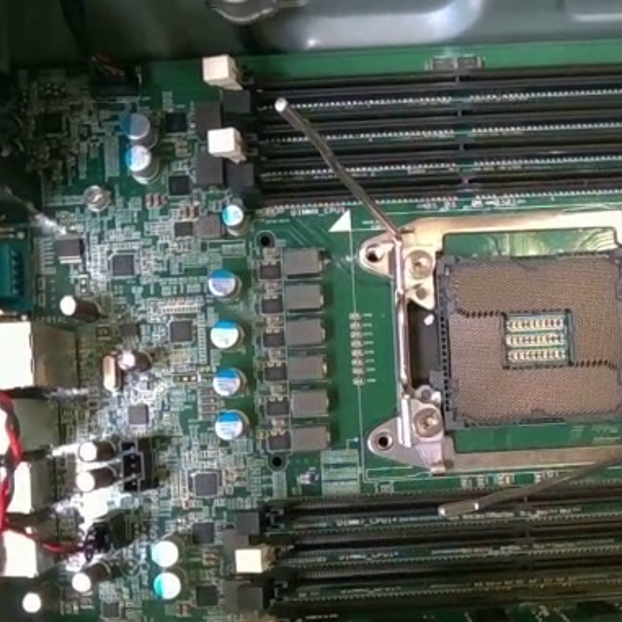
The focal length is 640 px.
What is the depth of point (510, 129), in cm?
19.3
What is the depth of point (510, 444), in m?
0.19
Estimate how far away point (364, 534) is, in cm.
19.2
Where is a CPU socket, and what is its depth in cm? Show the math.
Position in the image: (580, 335)
Endpoints: (532, 213), (547, 466)
Size in the image = √((547 - 532)² + (466 - 213)²) = 253 px
Actual size ≈ 7.7 cm
Distance = focal length × actual size / size in the image = 640 × 7.7 / 253 = 19.5 cm
